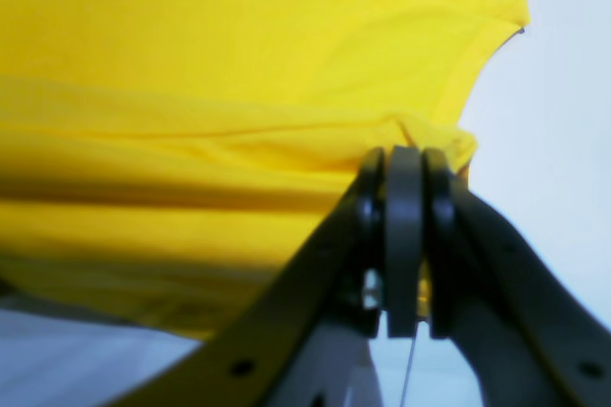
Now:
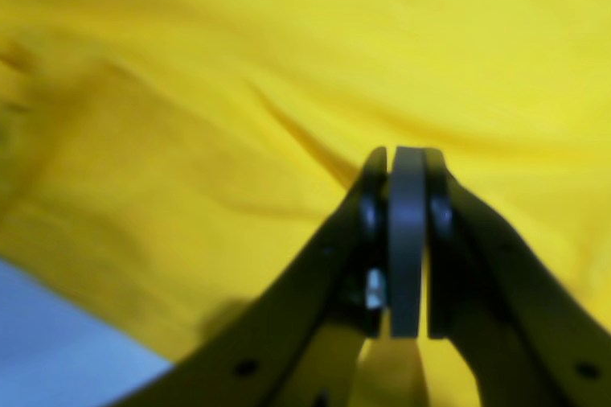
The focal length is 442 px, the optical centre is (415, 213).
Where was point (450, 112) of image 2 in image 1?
[265, 57]
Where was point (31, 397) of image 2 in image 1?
out of view
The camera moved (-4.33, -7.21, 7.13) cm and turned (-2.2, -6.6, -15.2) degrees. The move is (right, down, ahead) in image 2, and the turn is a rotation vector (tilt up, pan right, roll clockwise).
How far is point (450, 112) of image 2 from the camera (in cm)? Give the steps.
Match in image 1: (265, 57)
Lens distortion: small
Corrected for the turn = (265, 57) rotated by (2.2, 6.6, 15.2) degrees = (365, 15)
Shift in y = 15 - 112 = -97 px
Pixels from centre = 15 - 213 = -198 px
Depth = (focal length * move down - pixels from centre * move ahead) / shift = (442 * (-7.21) - (-198) * 7.13) / (-97) = (-3186.82 - (-1411.74)) / (-97) = -1775.08 / (-97) = 18.3 cm
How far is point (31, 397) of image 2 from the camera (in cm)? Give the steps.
Match in image 1: out of view, so can't triangulate
Depth by eye ~ 15.5 cm
